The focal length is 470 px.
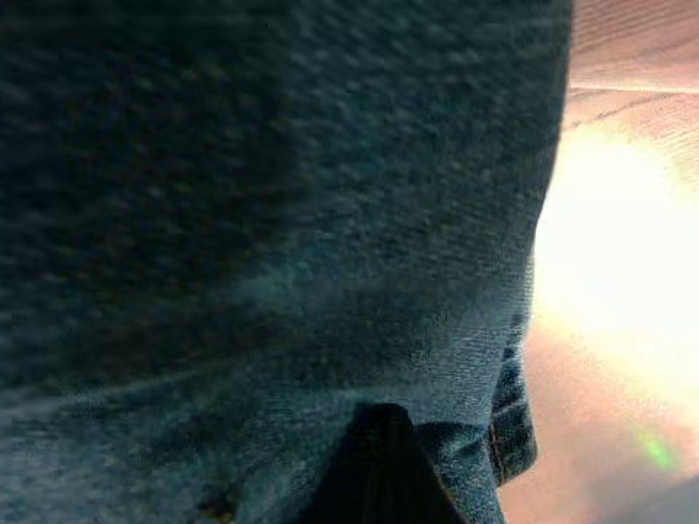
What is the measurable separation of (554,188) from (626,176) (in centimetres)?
3.7

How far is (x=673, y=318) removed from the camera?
0.249 meters

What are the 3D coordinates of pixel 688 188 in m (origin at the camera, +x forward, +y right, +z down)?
(0.211, 0.161, -0.035)

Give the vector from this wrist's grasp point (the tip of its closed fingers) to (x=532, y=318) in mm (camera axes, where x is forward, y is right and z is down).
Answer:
(132, 84, -6)

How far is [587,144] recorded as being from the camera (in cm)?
18.9

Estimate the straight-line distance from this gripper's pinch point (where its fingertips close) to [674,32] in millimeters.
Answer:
191

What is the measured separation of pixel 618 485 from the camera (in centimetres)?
31.6

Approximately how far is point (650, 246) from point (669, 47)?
9.3 cm

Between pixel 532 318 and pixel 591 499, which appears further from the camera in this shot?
pixel 591 499

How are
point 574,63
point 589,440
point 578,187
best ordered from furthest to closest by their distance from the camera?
point 589,440 > point 578,187 > point 574,63

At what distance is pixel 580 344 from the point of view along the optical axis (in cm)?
24.3

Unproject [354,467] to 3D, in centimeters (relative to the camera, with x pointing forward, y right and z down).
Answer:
(6.8, 0.1, 3.0)

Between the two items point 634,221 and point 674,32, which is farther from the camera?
point 634,221

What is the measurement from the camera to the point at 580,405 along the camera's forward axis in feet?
0.873

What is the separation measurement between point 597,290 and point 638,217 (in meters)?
0.040

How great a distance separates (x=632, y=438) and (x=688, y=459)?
73mm

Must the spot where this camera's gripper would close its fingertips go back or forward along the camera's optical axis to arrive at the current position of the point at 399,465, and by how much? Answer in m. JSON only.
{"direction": "back", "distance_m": 0.026}

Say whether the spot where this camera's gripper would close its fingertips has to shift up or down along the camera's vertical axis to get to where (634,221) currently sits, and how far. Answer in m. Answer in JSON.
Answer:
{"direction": "up", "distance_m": 0.053}

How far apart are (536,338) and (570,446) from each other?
0.324 ft

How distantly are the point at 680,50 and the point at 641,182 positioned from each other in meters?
0.055

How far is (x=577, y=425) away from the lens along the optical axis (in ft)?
0.899

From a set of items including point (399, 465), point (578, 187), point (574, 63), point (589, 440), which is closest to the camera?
point (399, 465)

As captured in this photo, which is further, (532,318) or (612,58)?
(532,318)

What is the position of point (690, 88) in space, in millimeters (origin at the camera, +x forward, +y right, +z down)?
(187, 144, -73)

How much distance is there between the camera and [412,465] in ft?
0.224

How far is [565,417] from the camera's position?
268 millimetres

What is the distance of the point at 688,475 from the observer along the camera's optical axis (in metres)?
0.333
